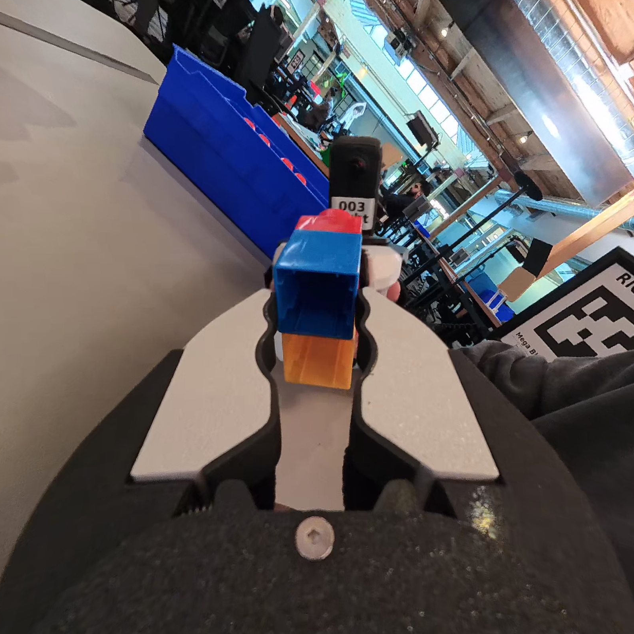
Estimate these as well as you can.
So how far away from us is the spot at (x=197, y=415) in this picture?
73 mm, roughly.

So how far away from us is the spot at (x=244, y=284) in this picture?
348 mm, roughly.

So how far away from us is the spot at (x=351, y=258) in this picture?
127 mm, roughly.

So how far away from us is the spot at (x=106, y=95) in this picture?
391 mm, roughly.

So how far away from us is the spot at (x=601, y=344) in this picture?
614 mm, roughly.

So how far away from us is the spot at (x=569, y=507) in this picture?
56 mm, roughly.

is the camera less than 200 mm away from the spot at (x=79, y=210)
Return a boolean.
False

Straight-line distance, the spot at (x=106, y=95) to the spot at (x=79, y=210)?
About 254 mm apart.

